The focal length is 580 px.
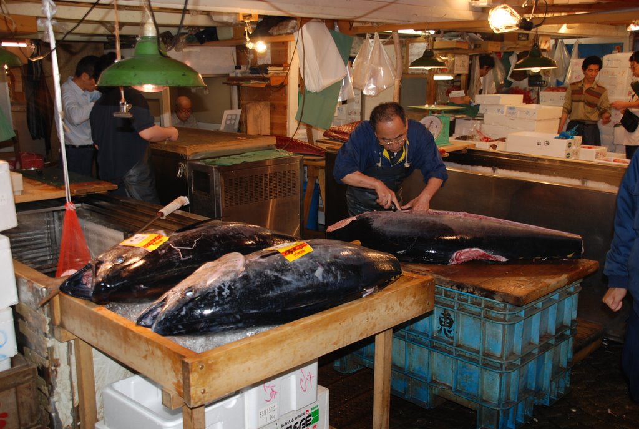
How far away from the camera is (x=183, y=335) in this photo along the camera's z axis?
75.6 inches

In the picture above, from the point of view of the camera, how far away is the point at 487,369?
310 cm

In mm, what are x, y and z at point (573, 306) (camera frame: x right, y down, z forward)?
(1516, 548, 3492)

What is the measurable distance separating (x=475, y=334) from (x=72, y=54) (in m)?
9.58

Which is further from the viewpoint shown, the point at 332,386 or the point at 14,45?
the point at 14,45

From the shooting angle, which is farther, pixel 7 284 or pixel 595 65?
pixel 595 65

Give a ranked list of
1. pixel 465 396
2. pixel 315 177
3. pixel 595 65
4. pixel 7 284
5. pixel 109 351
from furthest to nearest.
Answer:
pixel 595 65
pixel 315 177
pixel 465 396
pixel 7 284
pixel 109 351

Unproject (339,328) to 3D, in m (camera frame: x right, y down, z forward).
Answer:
(0.08, 0.43, 2.21)

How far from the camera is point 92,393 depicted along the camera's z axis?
8.32 feet

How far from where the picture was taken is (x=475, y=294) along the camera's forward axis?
9.95 ft

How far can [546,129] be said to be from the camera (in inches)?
273

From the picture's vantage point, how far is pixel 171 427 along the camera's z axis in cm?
209

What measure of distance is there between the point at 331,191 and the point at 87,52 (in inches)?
256

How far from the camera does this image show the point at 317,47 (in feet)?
19.1

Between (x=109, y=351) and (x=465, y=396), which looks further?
(x=465, y=396)

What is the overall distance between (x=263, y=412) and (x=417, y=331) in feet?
4.50

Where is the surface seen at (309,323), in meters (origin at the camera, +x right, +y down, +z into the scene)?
(-0.03, 0.39, 2.08)

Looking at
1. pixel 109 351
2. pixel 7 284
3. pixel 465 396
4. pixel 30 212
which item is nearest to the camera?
pixel 109 351

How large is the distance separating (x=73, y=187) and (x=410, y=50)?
733 centimetres

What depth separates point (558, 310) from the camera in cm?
343

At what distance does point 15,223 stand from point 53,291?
0.61m

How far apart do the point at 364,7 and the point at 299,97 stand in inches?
50.0

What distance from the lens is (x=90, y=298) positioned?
215cm
